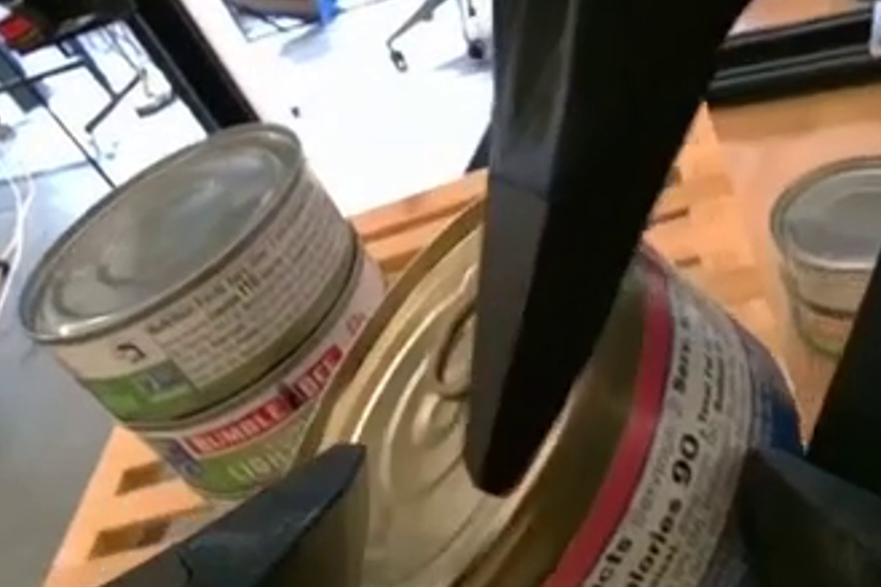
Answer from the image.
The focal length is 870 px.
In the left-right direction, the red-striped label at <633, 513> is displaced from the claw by 0.3 inches right.
